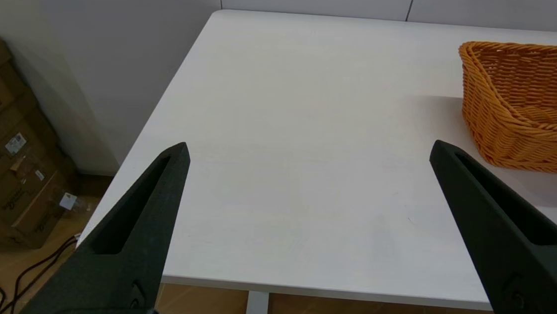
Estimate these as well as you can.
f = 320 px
Query: What's the distance between the spot at pixel [140, 164] and the spot at pixel [192, 221]?
(A) 5.2 centimetres (B) 10.2 centimetres
Result: B
Query: Between the spot at pixel [140, 164] and the spot at pixel [444, 235], which is at greater depth?
(A) the spot at pixel [140, 164] (B) the spot at pixel [444, 235]
Result: A
Query: Camera-to-spot at pixel [192, 221] range?
(A) 65.6 centimetres (B) 270.0 centimetres (C) 133.1 centimetres (D) 32.4 centimetres
Result: D
Query: How far are the spot at pixel [444, 235] and the spot at pixel [203, 1] from each other?
(A) 112.6 centimetres (B) 63.9 centimetres
Result: B
Query: Does the spot at pixel [346, 26] fall at a range of less than 95 centimetres from the camera?
(A) Yes (B) No
Result: A
Query: Say the depth of the spot at pixel [203, 1].
(A) 32.4 centimetres (B) 15.3 centimetres (C) 7.2 centimetres (D) 68.8 centimetres
Result: D
